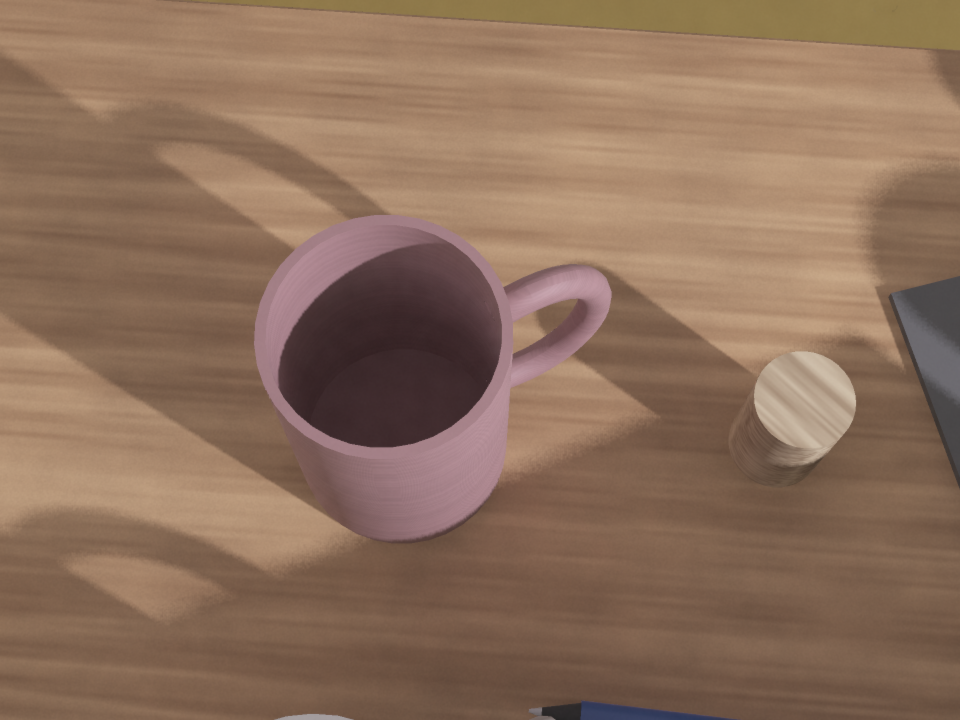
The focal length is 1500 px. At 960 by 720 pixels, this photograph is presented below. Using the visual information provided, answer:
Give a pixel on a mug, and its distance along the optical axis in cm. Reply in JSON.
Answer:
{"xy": [406, 368], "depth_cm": 50.0}

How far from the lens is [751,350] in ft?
1.66

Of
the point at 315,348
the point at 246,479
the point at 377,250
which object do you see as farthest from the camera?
the point at 246,479

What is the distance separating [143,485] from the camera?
1.611 feet

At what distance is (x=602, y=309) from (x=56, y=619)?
0.657 feet

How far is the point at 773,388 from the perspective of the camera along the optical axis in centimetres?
45.1

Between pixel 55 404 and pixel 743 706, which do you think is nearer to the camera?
pixel 743 706

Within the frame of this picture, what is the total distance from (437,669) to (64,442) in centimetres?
14.5

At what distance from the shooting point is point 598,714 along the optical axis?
0.46m

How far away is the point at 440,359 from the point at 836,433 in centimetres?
13.3

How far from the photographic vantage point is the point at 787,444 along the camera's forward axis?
1.462 ft

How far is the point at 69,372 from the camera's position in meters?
0.50

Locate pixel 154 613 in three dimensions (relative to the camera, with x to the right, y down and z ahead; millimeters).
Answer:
(-104, 81, 478)

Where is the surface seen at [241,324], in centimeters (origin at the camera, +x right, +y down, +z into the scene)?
(-8.1, -1.2, 50.9)

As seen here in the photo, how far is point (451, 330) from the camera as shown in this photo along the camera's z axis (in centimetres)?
47.0

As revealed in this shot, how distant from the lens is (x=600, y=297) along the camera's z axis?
1.420ft

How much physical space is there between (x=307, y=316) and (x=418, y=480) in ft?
0.20

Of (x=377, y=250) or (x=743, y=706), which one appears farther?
(x=743, y=706)
